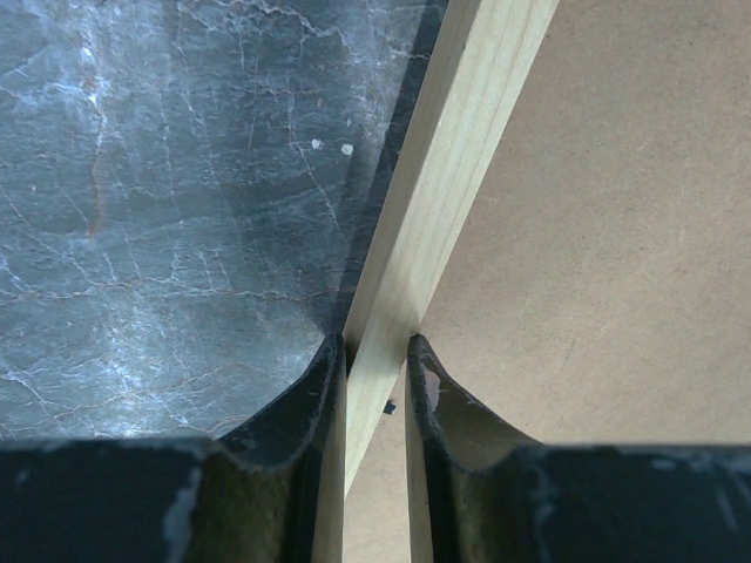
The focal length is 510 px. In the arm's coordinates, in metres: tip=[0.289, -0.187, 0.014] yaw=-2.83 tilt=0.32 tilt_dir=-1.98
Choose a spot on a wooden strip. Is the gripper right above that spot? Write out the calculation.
Wooden strip: at (491, 34)
Spot straight below the gripper: (377, 346)
Offset right in the picture ≈ 0.022 m
Offset up in the picture ≈ 0.084 m
Picture right, in the arm's axes = (cos(yaw), sin(yaw)) = (cos(-2.83), sin(-2.83)) = (-0.952, -0.307)
Picture up, in the arm's axes = (-sin(yaw), cos(yaw)) = (0.307, -0.952)
Move = offset right × picture right + offset up × picture up = 0.022 × (-0.952, -0.307) + 0.084 × (0.307, -0.952) = (0.005, -0.087) m
Target = tip + move = (0.289, -0.187) + (0.005, -0.087) = (0.294, -0.274) m
Length of the move = √(0.005² + (-0.087)²) = 0.087 m
Lined up (within 0.02 m)? 0.087 ≥ 0.02, so no
